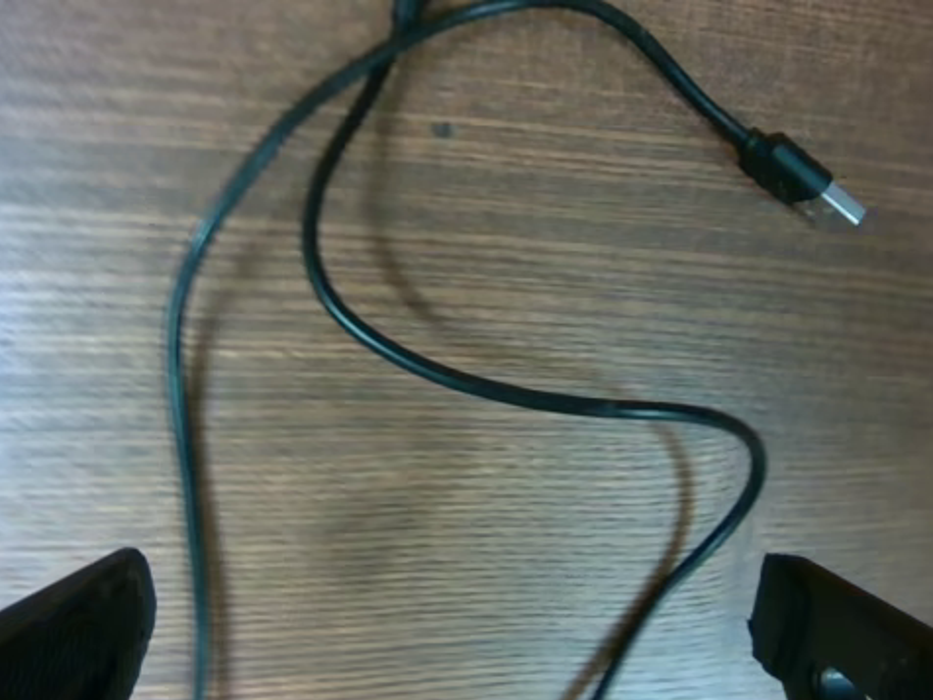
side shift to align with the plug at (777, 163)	Right by 73 mm
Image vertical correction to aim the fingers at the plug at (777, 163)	Up
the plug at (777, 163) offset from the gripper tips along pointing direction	83 mm
